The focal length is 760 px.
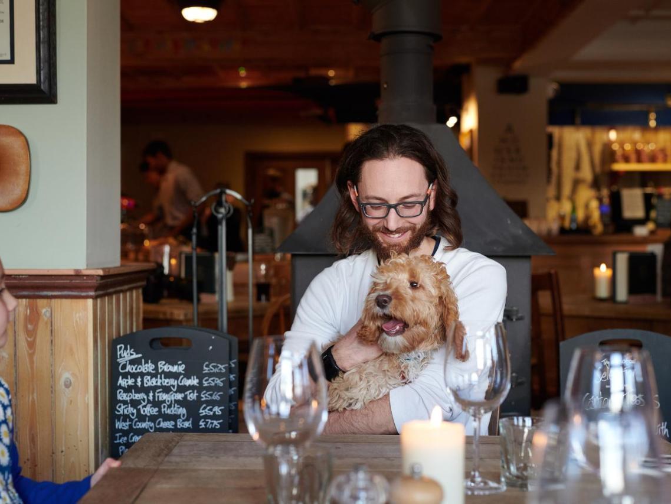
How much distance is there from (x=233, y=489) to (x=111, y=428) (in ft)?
4.33

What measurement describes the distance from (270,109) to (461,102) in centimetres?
344

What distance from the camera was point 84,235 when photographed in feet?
7.80

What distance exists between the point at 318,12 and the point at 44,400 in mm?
5039

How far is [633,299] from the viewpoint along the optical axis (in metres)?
4.17

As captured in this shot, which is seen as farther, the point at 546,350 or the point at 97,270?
the point at 546,350

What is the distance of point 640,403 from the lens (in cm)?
83

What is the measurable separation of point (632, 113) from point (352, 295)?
26.7 ft

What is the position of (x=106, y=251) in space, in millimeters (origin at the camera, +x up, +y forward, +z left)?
(2, 2580, 783)

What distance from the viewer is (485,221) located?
2668 millimetres

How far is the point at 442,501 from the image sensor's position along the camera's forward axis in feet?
3.19

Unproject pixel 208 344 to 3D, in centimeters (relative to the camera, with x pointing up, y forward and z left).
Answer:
(-28, 229, 39)

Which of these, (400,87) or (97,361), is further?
(400,87)

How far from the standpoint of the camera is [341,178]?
2.15m

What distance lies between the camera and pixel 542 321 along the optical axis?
16.0 feet

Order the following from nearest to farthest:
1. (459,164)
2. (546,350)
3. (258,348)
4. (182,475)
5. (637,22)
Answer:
1. (258,348)
2. (182,475)
3. (459,164)
4. (546,350)
5. (637,22)

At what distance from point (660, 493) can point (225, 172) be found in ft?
39.0

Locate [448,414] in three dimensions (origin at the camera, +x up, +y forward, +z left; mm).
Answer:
(-369, 1724, -257)

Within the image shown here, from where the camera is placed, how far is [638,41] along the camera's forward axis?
24.4ft

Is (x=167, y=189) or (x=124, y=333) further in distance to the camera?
(x=167, y=189)

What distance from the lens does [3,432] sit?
1411mm

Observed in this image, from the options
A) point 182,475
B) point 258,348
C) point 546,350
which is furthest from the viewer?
point 546,350

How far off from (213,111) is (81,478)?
9480 mm
